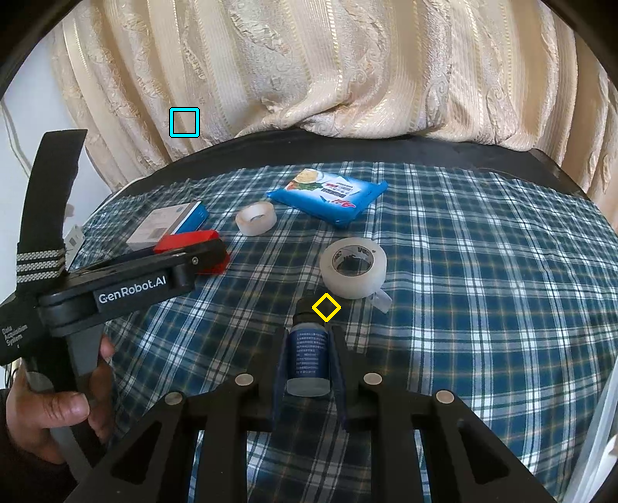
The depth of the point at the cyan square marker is 0.40m.
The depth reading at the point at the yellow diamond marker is 0.15m.
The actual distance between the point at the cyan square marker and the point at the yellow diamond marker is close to 0.52m.
